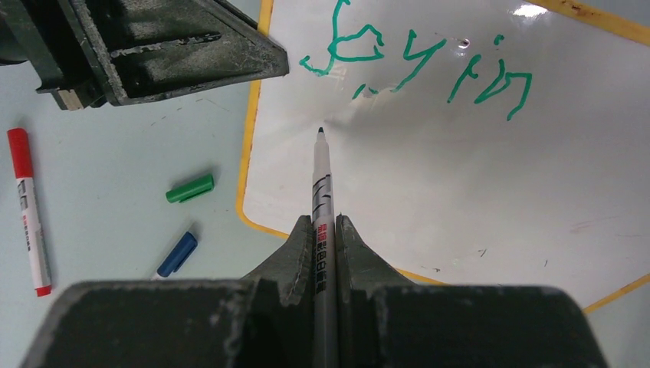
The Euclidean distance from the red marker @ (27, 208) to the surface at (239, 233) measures 17.5 cm.
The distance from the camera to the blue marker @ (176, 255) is 27.9 cm.
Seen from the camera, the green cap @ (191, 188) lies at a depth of 28.4 cm.
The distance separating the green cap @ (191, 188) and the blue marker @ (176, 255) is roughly 5.9 cm.
